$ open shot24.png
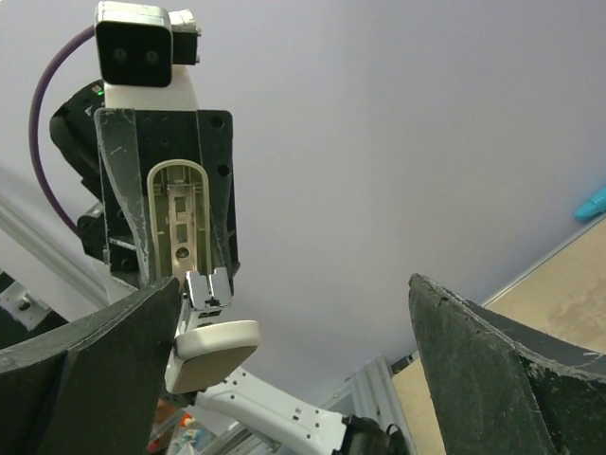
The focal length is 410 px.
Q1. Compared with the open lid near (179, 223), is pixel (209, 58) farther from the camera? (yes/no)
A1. Yes.

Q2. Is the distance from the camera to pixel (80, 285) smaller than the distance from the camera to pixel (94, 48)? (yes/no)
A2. No.

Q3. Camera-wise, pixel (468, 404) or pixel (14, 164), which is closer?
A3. Pixel (468, 404).

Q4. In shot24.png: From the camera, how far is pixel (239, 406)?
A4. 20.6 inches.

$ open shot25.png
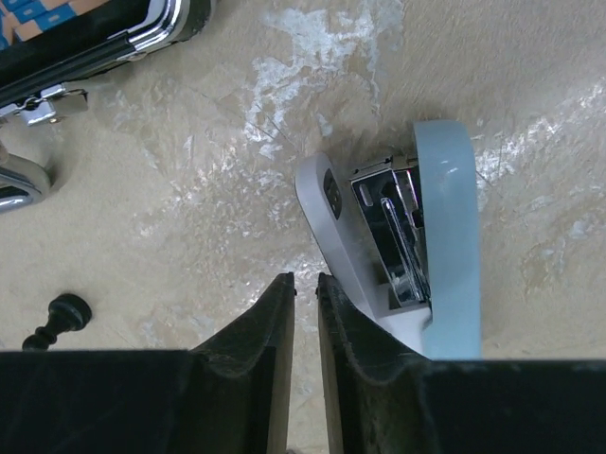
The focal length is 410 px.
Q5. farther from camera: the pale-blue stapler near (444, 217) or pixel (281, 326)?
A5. The pale-blue stapler near (444, 217).

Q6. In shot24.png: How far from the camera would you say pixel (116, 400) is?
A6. 3.8 inches.

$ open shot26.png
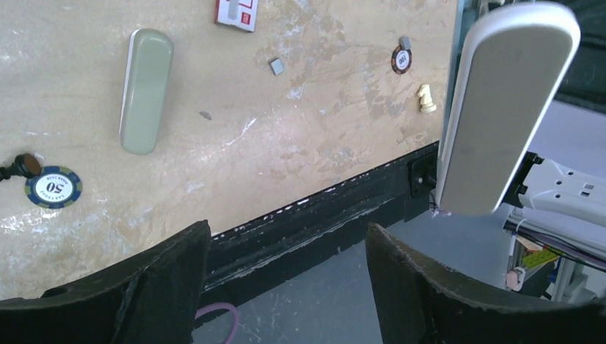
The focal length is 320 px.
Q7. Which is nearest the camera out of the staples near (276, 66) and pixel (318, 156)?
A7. The staples near (276, 66).

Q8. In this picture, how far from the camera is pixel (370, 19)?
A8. 16.2 inches.

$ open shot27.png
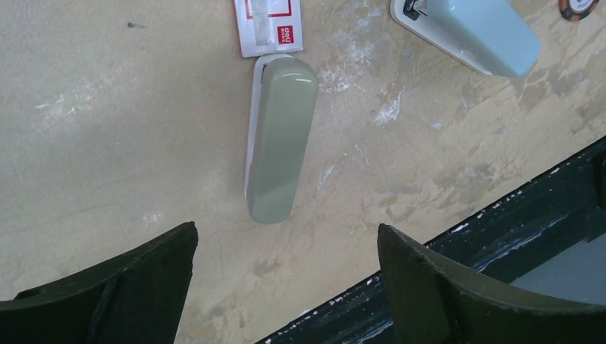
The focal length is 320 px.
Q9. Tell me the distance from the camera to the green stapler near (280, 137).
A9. 7.0 inches.

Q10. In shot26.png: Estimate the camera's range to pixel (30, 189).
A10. 10.7 inches.

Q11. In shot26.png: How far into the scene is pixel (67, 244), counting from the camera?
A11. 11.9 inches.

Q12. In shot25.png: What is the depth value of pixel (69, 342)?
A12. 9.1 inches.

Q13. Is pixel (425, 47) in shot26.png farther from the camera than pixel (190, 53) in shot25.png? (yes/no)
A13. Yes.

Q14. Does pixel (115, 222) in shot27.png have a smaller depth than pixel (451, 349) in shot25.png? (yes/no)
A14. No.

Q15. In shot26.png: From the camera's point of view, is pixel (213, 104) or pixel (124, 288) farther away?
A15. Pixel (213, 104).

